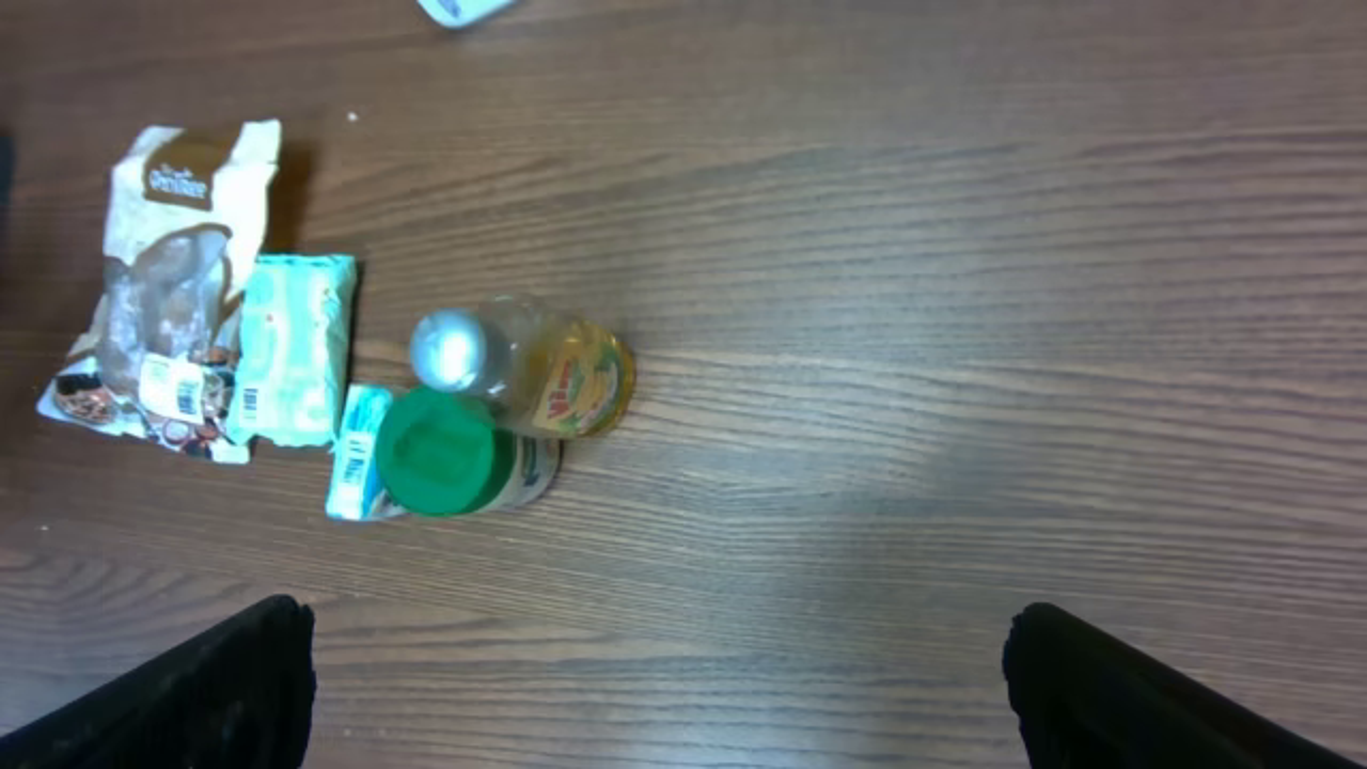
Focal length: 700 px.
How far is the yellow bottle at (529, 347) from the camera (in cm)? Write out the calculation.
Physical size ≈ 5.4 cm
Edge pixels: (498, 423), (546, 307)
Size in pixels = √((546 - 498)² + (423 - 307)²) = 126 px
Depth = focal length × physical size / size in pixels = 700 × 5.4 / 126 = 30.0 cm
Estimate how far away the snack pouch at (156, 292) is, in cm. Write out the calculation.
Physical size ≈ 21.7 cm
Edge pixels: (142, 436), (173, 128)
Size in pixels = √((173 - 142)² + (436 - 128)²) = 310 px
Depth = focal length × physical size / size in pixels = 700 × 21.7 / 310 = 49.0 cm
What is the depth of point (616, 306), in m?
0.412
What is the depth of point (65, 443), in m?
0.503
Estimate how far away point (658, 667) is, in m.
0.385
